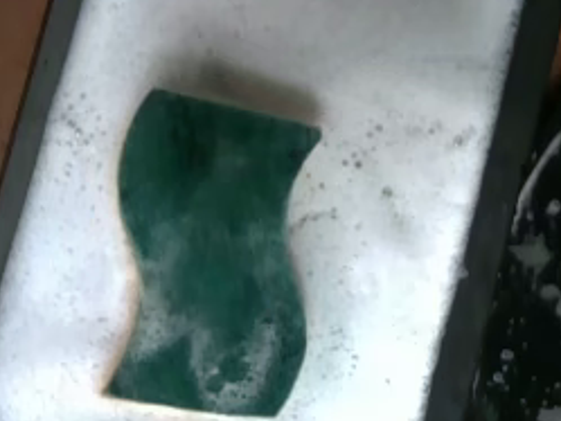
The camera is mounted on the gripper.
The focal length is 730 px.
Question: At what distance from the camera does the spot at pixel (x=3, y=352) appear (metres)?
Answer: 0.28 metres from the camera.

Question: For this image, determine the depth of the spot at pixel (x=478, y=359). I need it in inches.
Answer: 12 inches, roughly.

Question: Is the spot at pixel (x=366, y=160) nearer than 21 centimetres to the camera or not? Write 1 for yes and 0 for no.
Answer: 0

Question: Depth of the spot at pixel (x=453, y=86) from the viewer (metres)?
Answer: The spot at pixel (x=453, y=86) sits about 0.31 metres away.

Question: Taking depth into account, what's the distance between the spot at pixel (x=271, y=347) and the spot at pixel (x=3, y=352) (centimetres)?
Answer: Around 10 centimetres, point to point.

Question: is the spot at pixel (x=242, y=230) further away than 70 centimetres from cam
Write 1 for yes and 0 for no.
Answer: 0

